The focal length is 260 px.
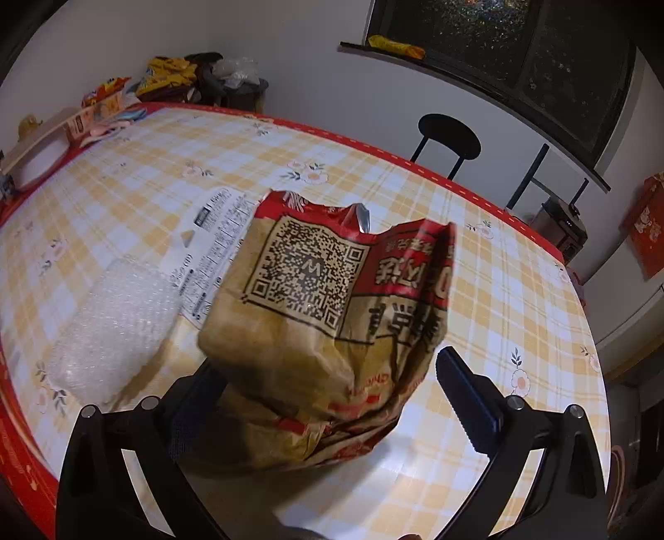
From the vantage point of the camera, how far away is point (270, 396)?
3.34 inches

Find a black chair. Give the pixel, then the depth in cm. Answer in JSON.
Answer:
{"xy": [448, 137], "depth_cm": 71.1}

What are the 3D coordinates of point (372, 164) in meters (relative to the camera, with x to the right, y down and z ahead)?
(0.067, -0.180, 0.380)

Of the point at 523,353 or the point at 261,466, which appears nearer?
the point at 261,466

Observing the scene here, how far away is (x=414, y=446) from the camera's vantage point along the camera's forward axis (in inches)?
5.80

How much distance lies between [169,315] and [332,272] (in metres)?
0.127

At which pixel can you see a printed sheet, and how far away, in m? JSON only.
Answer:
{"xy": [212, 249], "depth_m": 0.181}

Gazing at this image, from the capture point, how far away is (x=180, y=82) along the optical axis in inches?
25.12

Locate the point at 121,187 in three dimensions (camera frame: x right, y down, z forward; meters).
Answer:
(-0.308, -0.130, 0.264)

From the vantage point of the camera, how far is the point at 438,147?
102.6 centimetres

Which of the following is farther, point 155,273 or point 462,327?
point 462,327

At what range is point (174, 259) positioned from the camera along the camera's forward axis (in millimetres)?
182

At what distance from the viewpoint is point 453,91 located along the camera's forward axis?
0.790 m

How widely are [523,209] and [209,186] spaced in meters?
1.434

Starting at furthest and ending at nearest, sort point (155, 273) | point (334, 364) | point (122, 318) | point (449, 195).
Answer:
point (449, 195) → point (155, 273) → point (122, 318) → point (334, 364)

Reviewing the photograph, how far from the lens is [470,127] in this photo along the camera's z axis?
88.5 centimetres

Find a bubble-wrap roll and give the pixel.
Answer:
(112, 324)

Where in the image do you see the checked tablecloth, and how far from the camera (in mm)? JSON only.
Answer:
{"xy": [519, 299], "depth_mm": 254}

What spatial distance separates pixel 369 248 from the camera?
3.60 inches

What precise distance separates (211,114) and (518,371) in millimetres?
709

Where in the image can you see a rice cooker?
(560, 224)

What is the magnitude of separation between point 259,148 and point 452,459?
1.497 feet
